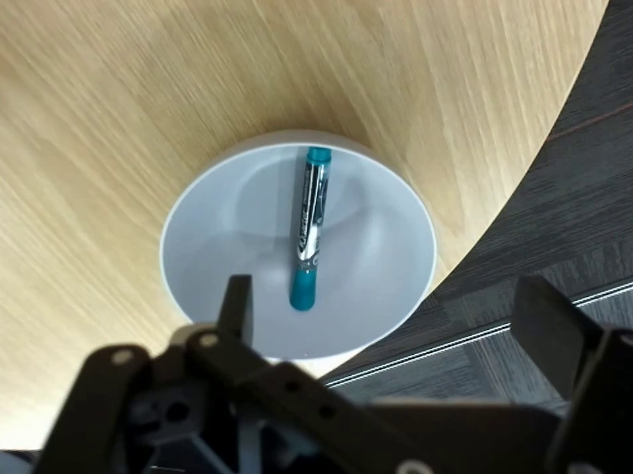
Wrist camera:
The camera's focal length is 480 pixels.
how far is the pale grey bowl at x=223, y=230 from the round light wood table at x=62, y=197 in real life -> 115 mm
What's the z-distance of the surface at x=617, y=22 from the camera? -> Close to 990 mm.
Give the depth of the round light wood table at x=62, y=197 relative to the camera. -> 331 mm or so.
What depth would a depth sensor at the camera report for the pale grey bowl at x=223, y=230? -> Roughly 346 mm from the viewpoint.
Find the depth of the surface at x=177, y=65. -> 286 mm from the camera.
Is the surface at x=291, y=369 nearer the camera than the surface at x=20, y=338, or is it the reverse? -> Pretty sure it's the surface at x=291, y=369.
